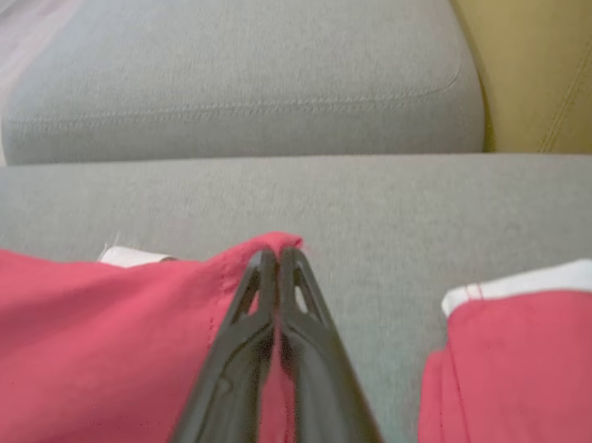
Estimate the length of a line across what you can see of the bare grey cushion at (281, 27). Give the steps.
True span ≈ 49.4 cm
Endpoints: (60, 33), (457, 23)
Span in pixels = sqrt((457 - 60)^2 + (33 - 23)^2) = 397 px
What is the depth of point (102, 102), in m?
0.430
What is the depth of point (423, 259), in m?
0.211
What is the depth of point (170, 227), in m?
0.250
